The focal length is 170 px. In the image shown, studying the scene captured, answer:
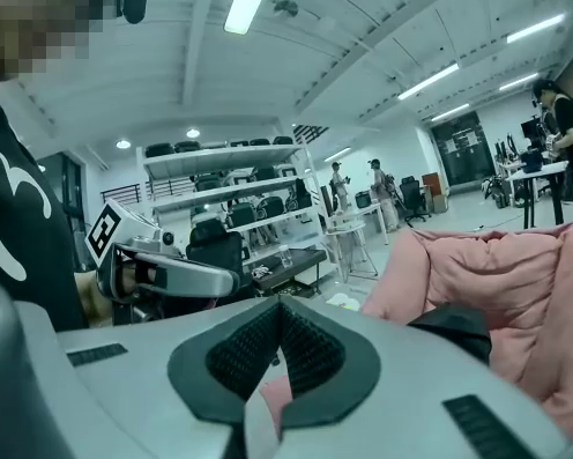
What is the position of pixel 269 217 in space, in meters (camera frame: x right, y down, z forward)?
(-0.199, -0.136, 2.054)

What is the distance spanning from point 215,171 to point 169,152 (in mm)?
723

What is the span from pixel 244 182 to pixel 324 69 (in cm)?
212.4

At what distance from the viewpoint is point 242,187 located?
186.4 cm

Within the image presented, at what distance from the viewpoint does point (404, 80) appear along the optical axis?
2.321 metres

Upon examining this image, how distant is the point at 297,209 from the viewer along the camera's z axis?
2.212 m

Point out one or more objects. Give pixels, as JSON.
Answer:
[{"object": "backpack", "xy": [459, 324]}, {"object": "seat", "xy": [522, 275]}]

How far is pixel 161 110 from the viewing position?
70.24 inches

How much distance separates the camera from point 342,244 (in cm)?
263.4

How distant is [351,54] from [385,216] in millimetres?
3082

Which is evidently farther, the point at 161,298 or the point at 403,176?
the point at 403,176

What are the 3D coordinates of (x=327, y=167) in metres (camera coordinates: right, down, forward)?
(1.267, -1.890, 5.034)

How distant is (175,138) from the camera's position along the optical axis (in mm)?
2181

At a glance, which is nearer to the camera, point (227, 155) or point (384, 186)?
point (227, 155)

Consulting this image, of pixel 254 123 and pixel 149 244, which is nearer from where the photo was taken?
pixel 149 244

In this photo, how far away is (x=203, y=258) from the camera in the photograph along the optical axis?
4.495 ft

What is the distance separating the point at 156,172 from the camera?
1.614m

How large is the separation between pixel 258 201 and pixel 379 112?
364.6 cm
